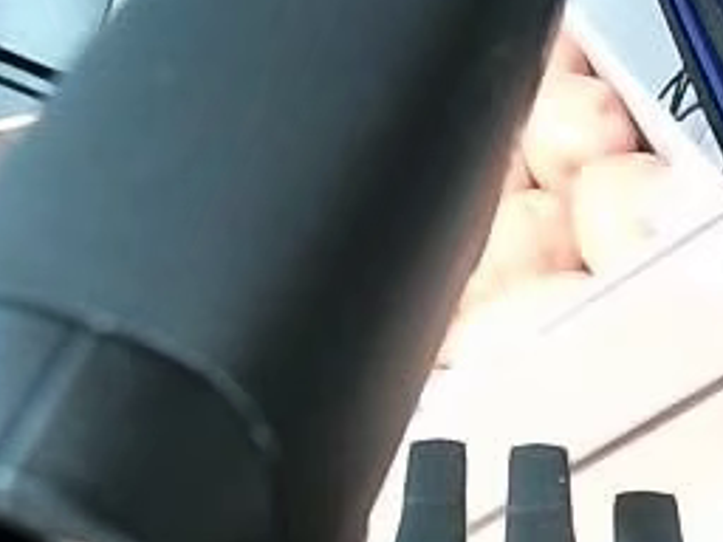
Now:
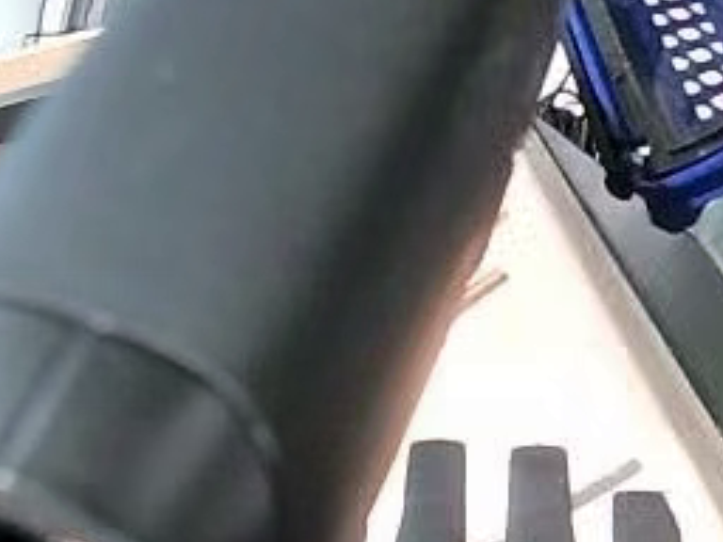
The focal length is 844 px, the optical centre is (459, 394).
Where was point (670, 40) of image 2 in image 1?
out of view
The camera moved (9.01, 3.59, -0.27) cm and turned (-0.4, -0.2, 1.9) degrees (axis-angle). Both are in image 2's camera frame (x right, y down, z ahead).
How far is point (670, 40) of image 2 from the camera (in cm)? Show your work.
Same point in image 1: out of view, so can't triangulate
Depth ≈ 55.4 cm
